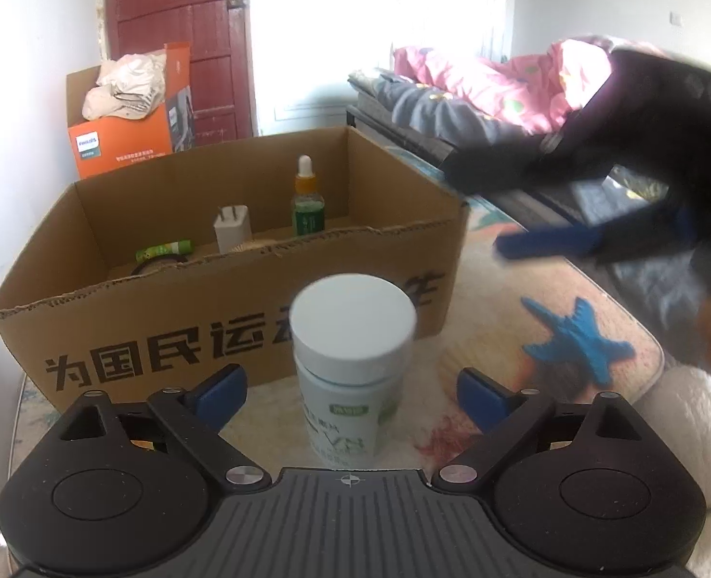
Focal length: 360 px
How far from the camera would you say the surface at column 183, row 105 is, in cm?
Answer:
120.3 cm
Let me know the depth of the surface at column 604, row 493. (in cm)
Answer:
4.7 cm
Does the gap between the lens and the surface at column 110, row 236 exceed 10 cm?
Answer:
yes
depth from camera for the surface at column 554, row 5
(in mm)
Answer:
1733 mm
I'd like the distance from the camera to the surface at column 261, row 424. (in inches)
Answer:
8.5 in
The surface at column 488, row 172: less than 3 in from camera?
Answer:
no
